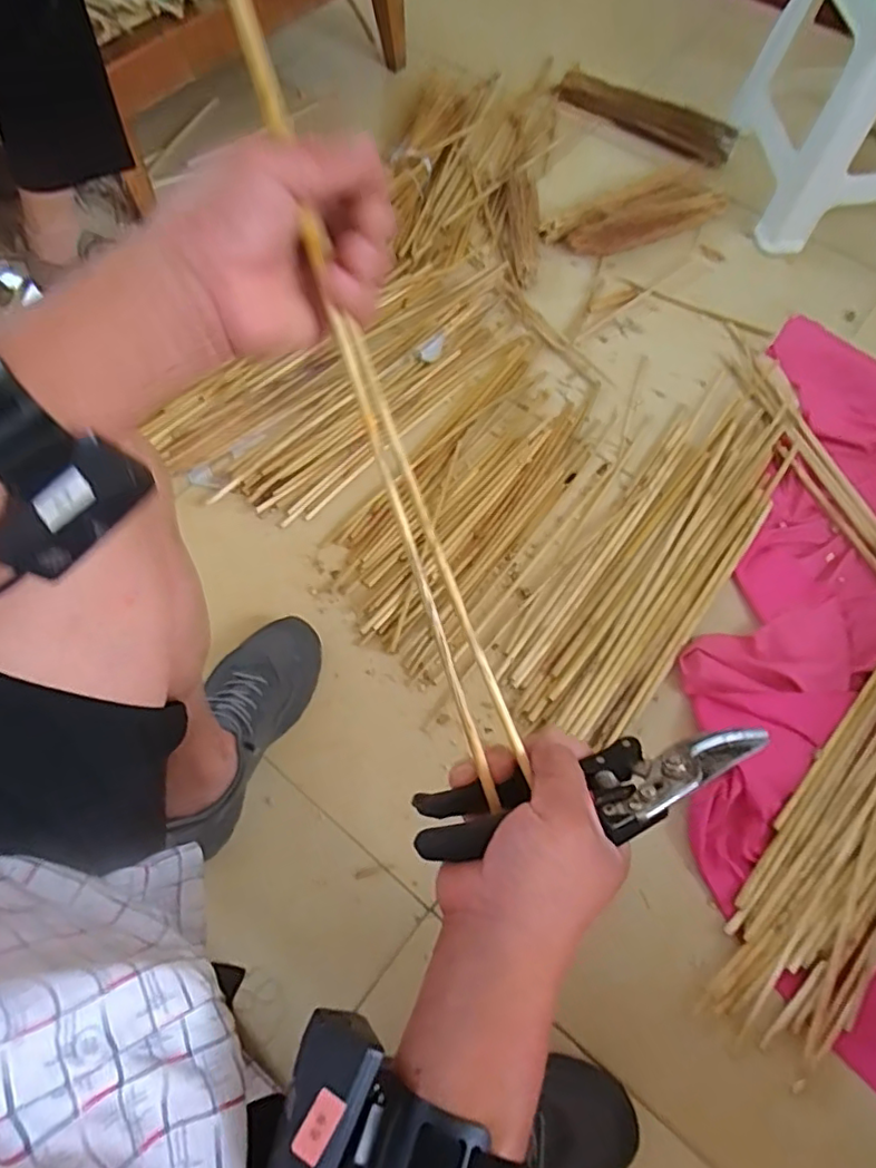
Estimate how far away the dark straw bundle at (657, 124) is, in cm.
115.8
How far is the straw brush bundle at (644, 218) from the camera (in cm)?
108.0
